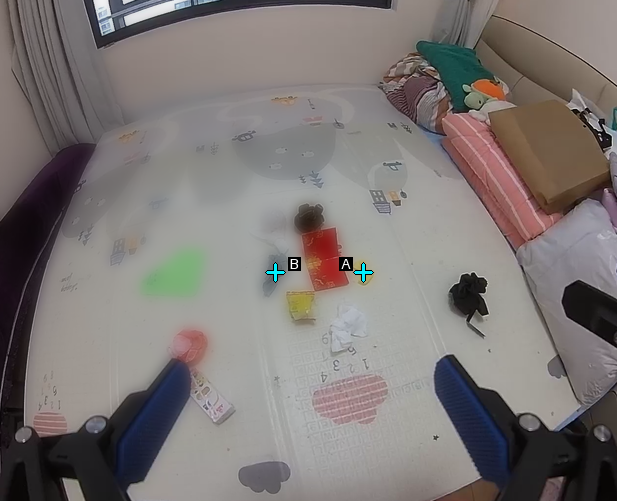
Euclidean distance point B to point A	0.22 meters
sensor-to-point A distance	0.76 meters
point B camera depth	0.73 meters
